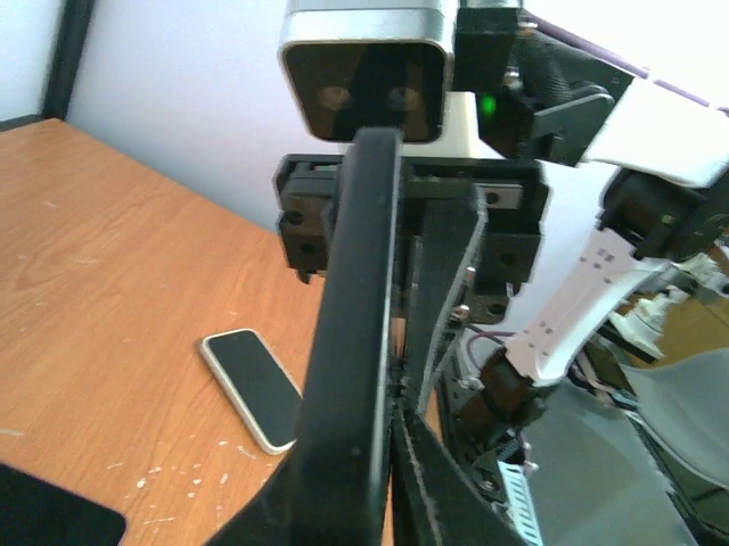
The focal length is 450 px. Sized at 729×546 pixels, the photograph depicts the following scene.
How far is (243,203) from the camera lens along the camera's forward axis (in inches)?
31.43

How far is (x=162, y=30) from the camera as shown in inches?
26.53

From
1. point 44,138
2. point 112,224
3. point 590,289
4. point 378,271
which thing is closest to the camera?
point 378,271

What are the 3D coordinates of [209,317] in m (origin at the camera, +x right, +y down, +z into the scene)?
(-0.183, 0.053, 0.537)

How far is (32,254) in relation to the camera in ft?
1.536

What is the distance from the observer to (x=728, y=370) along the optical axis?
1.198m

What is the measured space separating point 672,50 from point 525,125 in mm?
612

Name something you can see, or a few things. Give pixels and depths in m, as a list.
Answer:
- case (257, 387): 0.476 m

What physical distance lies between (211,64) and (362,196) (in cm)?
72.9

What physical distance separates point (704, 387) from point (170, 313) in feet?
4.640

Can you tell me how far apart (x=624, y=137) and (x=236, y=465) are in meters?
0.408

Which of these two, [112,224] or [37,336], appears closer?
[37,336]

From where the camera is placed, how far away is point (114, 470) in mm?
349

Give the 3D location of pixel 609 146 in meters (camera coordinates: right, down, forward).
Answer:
(0.161, -0.083, 0.285)

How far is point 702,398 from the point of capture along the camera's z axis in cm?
123.4

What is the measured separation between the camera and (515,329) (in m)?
0.903

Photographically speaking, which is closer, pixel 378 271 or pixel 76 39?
pixel 378 271

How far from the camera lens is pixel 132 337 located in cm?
45.6
